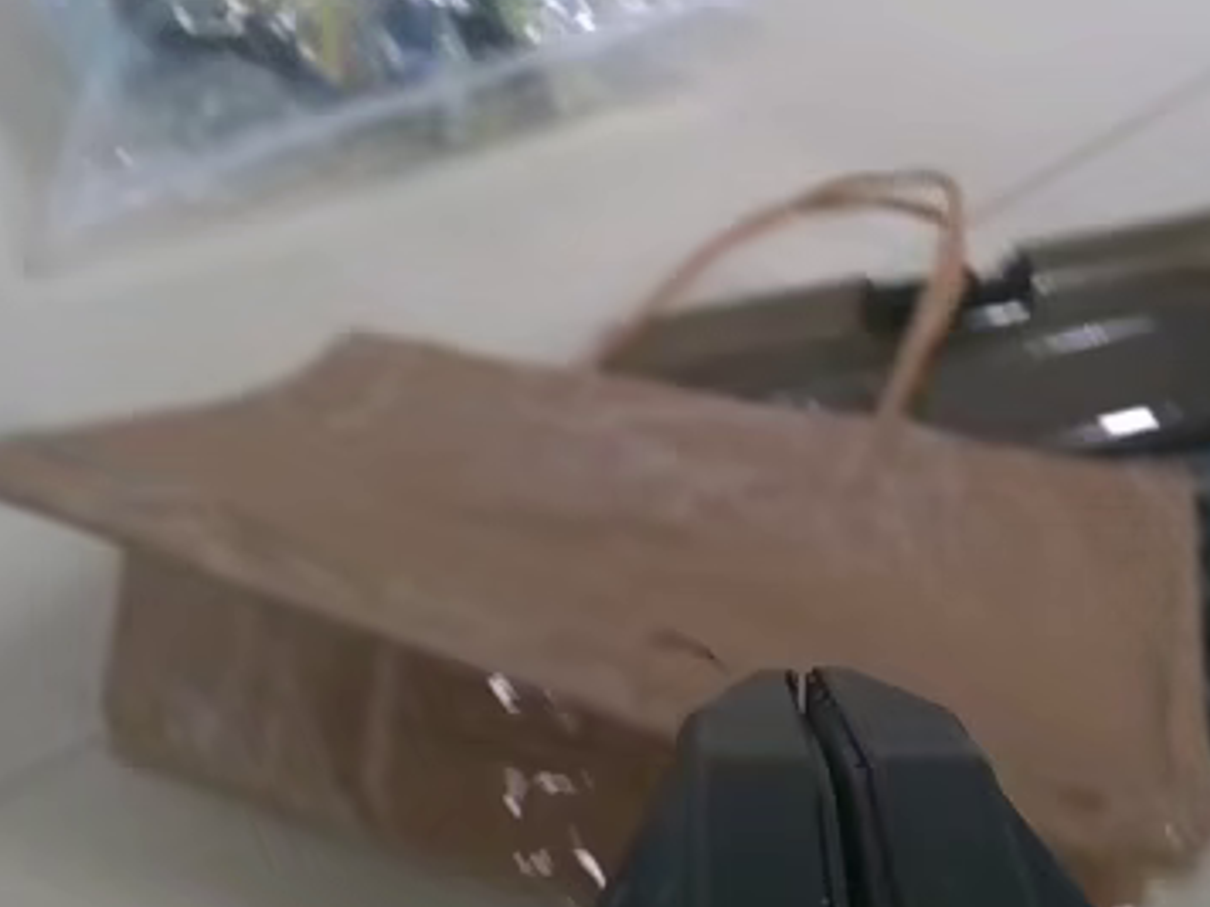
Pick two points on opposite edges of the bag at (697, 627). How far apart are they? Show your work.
Real size ≈ 20.4 cm
Edges: (206, 781), (1180, 478)
Size in pixels = √((1180 - 206)² + (781 - 478)²) = 1020 px
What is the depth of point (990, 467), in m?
0.28
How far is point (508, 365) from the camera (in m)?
0.31
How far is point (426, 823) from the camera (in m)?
0.24
